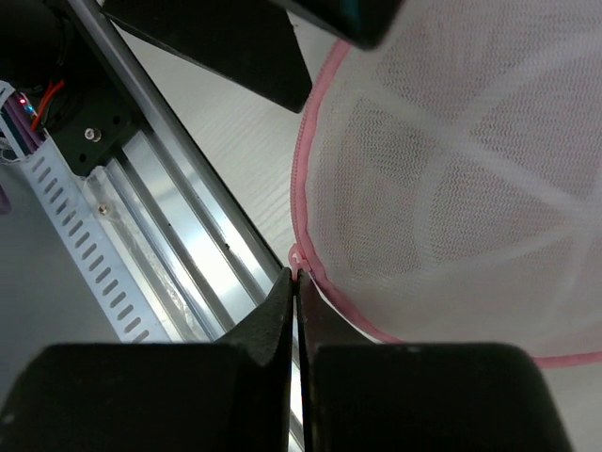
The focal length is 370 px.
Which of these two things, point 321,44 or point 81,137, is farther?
point 81,137

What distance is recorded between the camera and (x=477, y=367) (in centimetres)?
3.3

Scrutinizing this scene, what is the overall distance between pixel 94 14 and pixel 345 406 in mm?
337

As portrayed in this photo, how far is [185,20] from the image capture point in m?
0.128

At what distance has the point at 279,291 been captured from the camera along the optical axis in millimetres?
121

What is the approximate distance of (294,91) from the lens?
0.137 meters

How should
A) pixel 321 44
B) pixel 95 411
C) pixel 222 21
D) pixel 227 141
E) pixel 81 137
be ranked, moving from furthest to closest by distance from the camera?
pixel 81 137, pixel 227 141, pixel 321 44, pixel 222 21, pixel 95 411

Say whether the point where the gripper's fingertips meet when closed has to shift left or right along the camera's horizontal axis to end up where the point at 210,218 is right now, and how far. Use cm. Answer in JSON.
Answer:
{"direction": "left", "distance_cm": 5.8}

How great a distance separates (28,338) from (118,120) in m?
0.198

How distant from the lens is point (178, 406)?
31 millimetres

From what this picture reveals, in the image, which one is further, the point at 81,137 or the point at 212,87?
the point at 81,137

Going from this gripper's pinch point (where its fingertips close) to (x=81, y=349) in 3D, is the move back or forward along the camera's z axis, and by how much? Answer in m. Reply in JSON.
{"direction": "back", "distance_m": 0.115}

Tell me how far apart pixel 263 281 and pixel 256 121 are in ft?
0.334

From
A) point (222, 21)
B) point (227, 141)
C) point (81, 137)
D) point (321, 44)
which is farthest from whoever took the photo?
point (81, 137)

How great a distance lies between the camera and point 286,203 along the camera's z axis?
231 mm

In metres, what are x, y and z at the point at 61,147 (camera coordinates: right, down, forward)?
(-0.179, -0.060, 0.274)

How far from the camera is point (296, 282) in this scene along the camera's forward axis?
0.462 feet

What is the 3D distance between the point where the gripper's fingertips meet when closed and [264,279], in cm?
9.0

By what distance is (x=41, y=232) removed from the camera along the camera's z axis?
0.295 metres

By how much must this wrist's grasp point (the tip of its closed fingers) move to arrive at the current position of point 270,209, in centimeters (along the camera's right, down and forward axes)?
(-1.6, -3.2, 8.5)

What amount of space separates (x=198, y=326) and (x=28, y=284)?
0.165 m

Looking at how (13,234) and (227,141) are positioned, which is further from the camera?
(13,234)

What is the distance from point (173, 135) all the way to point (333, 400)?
0.249 meters

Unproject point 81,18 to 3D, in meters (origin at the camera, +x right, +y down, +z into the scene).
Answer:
(-0.165, -0.158, 0.275)

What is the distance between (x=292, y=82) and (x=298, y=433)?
20.6 cm

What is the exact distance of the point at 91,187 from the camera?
0.903ft

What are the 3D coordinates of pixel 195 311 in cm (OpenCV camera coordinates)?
(-7.1, 5.7, 25.0)
